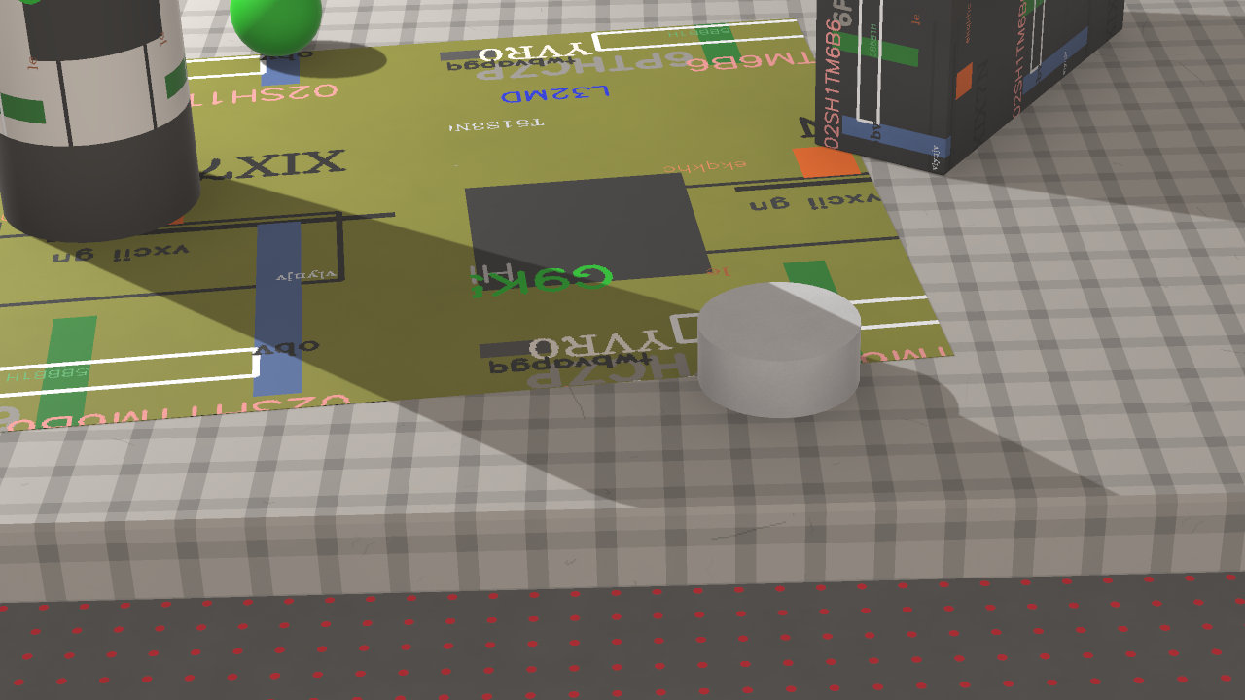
depth of the cap seen at (778, 349): 31.8 inches
camera depth of point (56, 152): 36.1 inches
viewer distance to point (710, 351): 32.1 inches
estimated depth of point (926, 687): 82.7 inches
